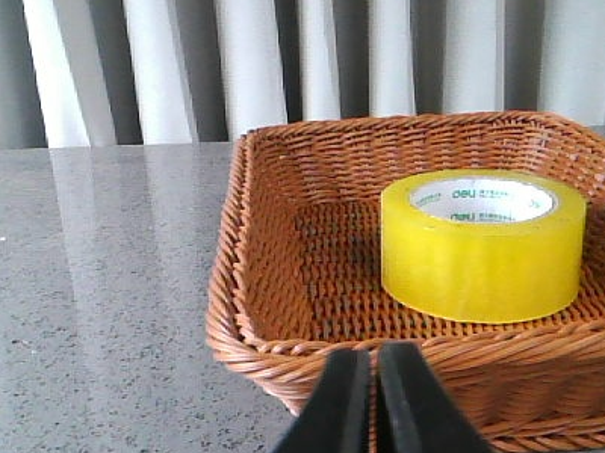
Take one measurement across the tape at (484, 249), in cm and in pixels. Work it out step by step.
Real span ≈ 10.5 cm
Opposite edges: (381, 246), (583, 246)
Apparent span = 583 - 381 = 202 px
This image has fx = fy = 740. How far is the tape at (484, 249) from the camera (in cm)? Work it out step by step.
Depth = focal length * real span / apparent span = 740 * 10.5 / 202 = 38.5 cm
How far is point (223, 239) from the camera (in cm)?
33.8
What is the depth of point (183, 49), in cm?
73.6
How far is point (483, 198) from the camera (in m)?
0.445
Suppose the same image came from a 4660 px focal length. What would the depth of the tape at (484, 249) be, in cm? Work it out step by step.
Depth = focal length * real span / apparent span = 4660 * 10.5 / 202 = 242.2 cm
